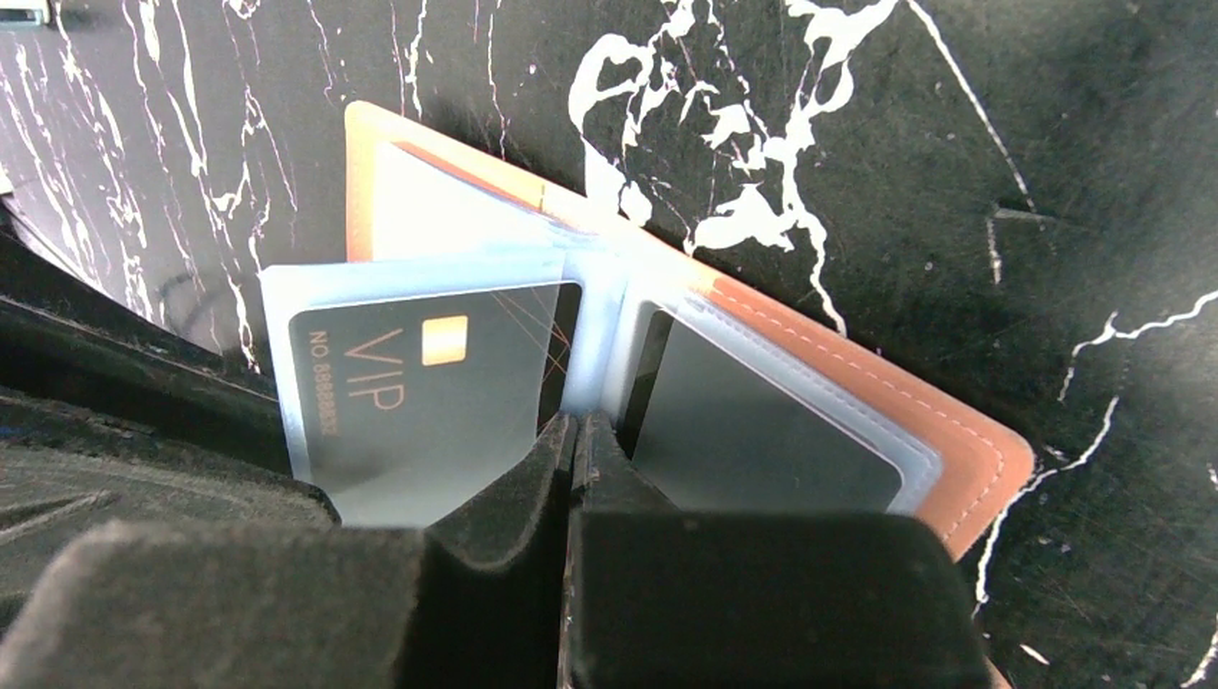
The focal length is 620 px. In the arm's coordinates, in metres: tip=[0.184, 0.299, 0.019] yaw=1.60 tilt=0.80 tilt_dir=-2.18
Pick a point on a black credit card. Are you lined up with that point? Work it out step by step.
Black credit card: pixel (428, 372)
Where the gripper would land if it went straight down: (594, 413)
Error right in the image ≈ -0.006 m
Error up in the image ≈ 0.025 m
Image right, in the arm's axes = (cos(yaw), sin(yaw)) = (cos(1.60), sin(1.60)) = (-0.029, 1.000)
Image up, in the arm's axes = (-sin(yaw), cos(yaw)) = (-1.000, -0.029)
Move = error right × image right + error up × image up = -0.006 × (-0.029, 1.000) + 0.025 × (-1.000, -0.029) = (-0.025, -0.007) m
Goal = tip + move = (0.184, 0.299) + (-0.025, -0.007) = (0.159, 0.292) m
Distance to move = √((-0.025)² + (-0.007)²) = 0.026 m
Lined up (within 0.02 m)? 0.026 ≥ 0.02, so no
